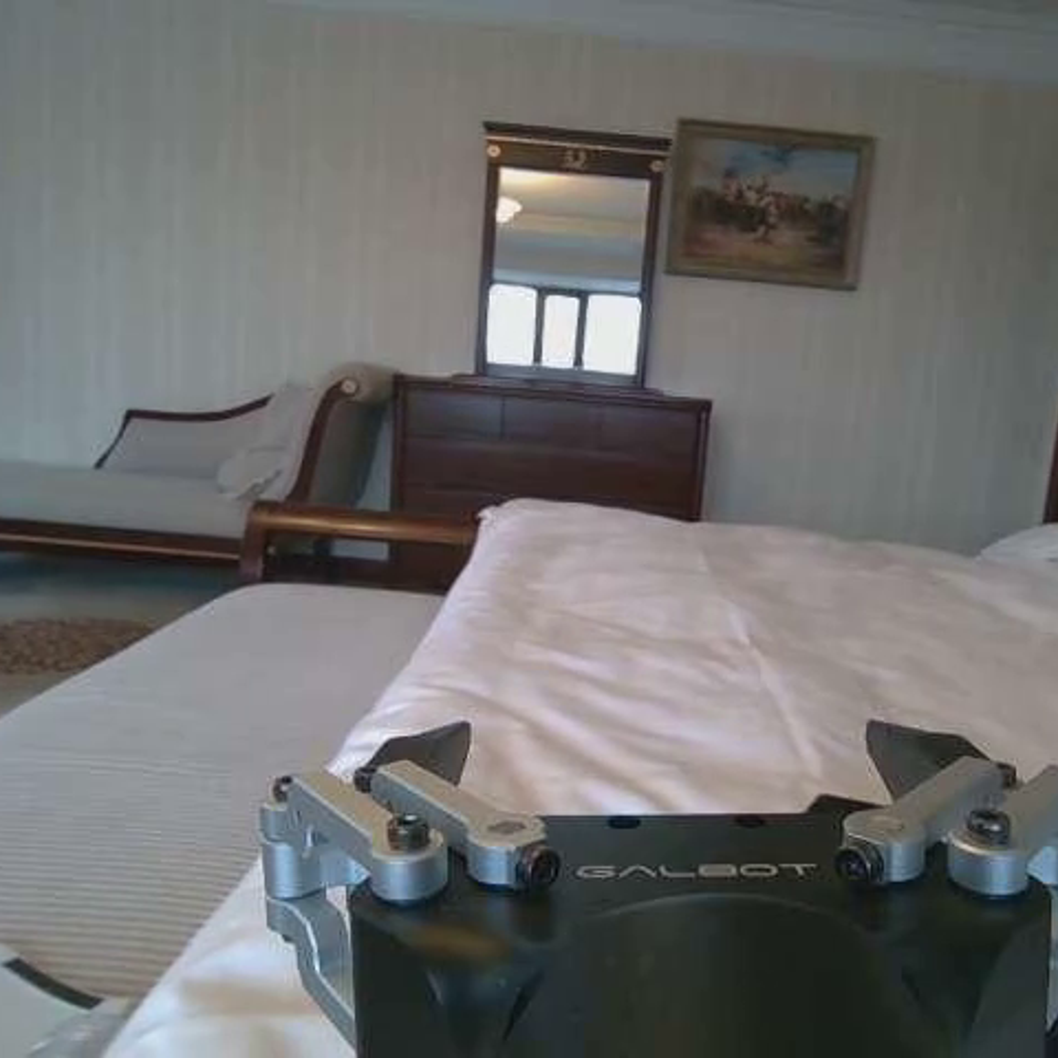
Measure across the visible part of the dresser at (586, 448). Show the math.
Physical size ≈ 112.8 cm
Opposite edges: (394, 445), (705, 450)
Size in pixels = √((705 − 394)² + (450 − 445)²) = 311 px
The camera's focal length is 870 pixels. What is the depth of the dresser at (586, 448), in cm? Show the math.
Distance from the camera = focal length × physical size ÷ size in pixels = 870 × 112.8 ÷ 311 = 315.5 cm
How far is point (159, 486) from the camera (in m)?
3.071
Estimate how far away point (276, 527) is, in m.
1.708
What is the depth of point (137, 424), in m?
3.462
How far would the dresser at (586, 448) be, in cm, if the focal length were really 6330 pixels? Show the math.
Distance from the camera = focal length × physical size ÷ size in pixels = 6330 × 112.8 ÷ 311 = 2295.9 cm
